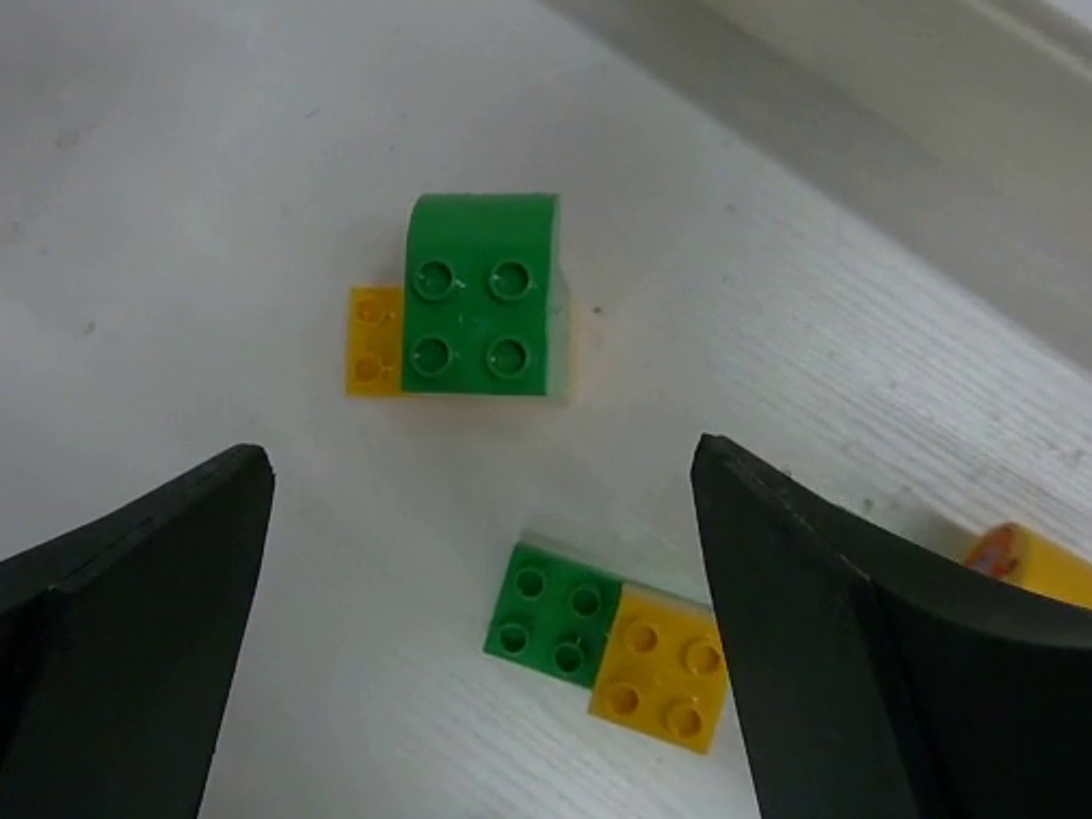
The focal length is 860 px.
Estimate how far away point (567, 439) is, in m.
0.250
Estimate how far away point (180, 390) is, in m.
0.268
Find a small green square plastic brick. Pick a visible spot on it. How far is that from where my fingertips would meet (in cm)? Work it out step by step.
Where the fingertips would meet: at (480, 460), depth ≈ 14.9 cm
Small green square plastic brick: at (556, 603), depth ≈ 23.6 cm
Ahead = object depth − fingertip depth = 23.6 − 14.9 = 8.7 cm
Right of the fingertips ≈ 1.8 cm
Down from the fingertips ≈ 5.1 cm
Total distance = √(ahead² + right² + down²) = √(8.7² + 1.8² + 5.1²) = 10.2 cm
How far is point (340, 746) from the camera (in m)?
0.251
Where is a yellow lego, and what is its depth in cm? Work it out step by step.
Position in the image: (662, 677)
Edges: (645, 732), (688, 605)
Span in the image = √((688 − 645)² + (732 − 605)²) = 134 px
Physical span ≈ 3.3 cm
Distance from the camera = focal length × physical span / span in the image = 860 × 3.3 / 134 = 21.2 cm
